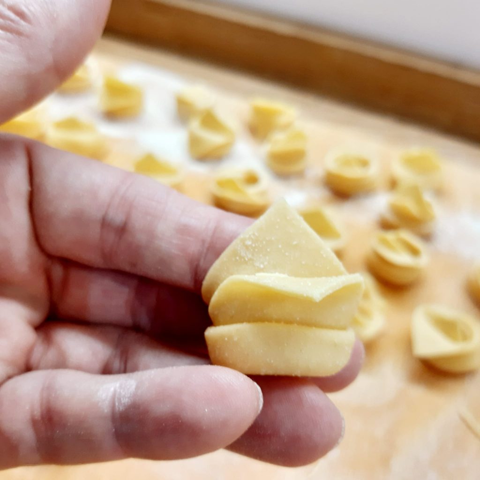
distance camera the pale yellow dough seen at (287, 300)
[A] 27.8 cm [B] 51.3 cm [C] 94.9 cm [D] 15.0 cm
[D] 15.0 cm
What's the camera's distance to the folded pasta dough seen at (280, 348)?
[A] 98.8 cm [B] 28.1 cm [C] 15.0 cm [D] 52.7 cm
[C] 15.0 cm
